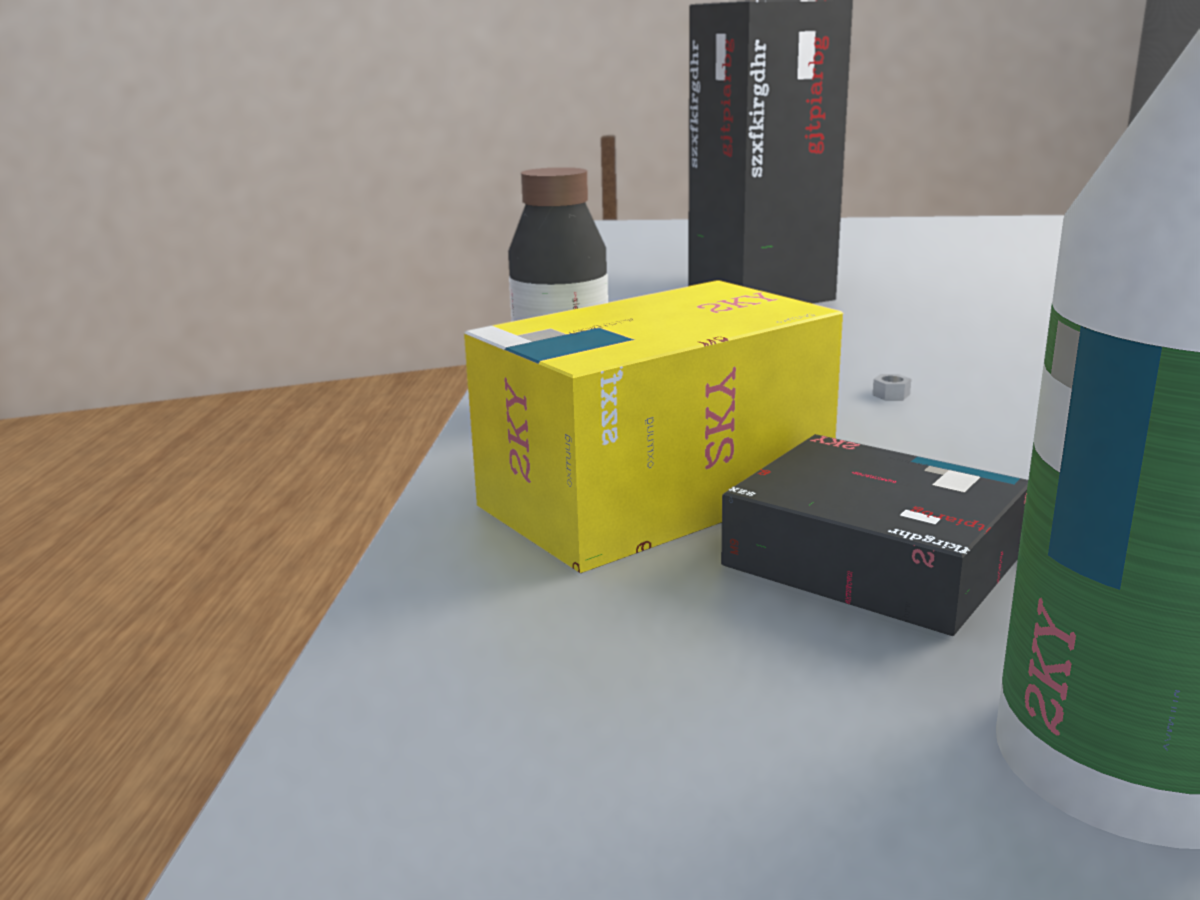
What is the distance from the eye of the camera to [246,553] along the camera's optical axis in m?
2.130

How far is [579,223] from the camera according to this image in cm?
47.7

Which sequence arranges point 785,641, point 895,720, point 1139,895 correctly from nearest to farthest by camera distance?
point 1139,895 < point 895,720 < point 785,641

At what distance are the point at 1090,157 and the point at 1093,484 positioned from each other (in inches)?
158.00

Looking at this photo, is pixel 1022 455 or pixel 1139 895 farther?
pixel 1022 455

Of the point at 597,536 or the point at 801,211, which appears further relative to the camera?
the point at 801,211

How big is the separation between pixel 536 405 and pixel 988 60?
3.614 meters

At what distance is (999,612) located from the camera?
13.27 inches

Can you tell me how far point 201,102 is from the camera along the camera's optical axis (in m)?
2.814

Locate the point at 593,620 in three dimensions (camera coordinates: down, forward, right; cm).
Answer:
(5.4, 33.9, -0.2)

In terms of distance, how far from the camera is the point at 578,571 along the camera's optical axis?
367mm

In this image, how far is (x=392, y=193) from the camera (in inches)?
119.96

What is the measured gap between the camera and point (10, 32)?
2.629m

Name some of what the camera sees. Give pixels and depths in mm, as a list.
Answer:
- box (768,144): 657 mm

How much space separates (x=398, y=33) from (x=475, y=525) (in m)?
2.802

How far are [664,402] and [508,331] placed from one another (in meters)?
0.067

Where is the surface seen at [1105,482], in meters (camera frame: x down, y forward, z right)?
(0.007, 0.223, 0.105)

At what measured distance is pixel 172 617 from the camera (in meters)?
1.902
